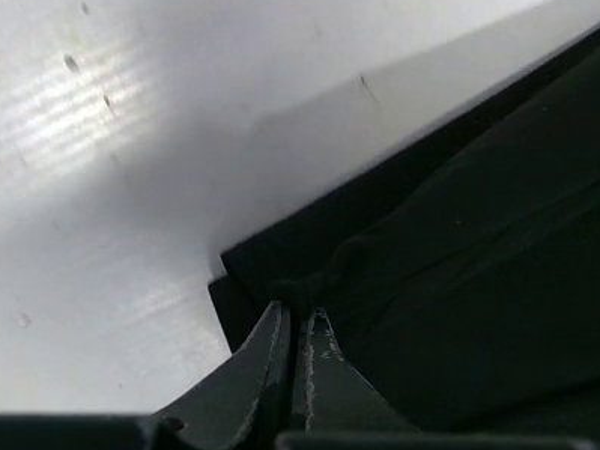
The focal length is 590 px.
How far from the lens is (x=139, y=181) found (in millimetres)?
198

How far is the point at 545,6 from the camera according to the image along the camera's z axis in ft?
0.69

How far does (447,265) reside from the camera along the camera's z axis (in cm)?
21.0

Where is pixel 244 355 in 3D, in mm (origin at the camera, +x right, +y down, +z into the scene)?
(-10, 24, 106)

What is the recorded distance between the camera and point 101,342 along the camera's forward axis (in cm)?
21.0

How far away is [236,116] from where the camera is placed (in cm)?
19.9

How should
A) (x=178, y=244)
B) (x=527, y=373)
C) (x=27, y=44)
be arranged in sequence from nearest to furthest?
1. (x=27, y=44)
2. (x=178, y=244)
3. (x=527, y=373)

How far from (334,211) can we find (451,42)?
0.236 ft

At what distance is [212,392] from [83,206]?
0.13 m

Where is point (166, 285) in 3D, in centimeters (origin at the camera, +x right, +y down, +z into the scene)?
(-4.7, 2.1, 20.9)

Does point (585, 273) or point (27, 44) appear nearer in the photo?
point (27, 44)

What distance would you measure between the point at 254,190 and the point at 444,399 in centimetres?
11.0

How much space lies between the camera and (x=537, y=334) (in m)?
0.23

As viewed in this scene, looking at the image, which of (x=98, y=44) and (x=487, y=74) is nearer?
(x=98, y=44)

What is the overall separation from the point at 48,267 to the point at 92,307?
2.0 centimetres

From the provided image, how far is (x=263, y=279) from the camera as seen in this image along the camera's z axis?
0.688ft

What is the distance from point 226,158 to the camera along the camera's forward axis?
0.20 m

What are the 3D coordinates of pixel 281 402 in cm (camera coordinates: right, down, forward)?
(-0.3, 2.6, 8.6)

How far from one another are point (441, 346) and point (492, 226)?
4.9 cm

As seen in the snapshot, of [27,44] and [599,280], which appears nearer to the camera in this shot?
[27,44]

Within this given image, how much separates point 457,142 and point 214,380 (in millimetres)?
148

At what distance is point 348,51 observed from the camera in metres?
0.20

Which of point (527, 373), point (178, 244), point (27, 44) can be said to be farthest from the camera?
point (527, 373)
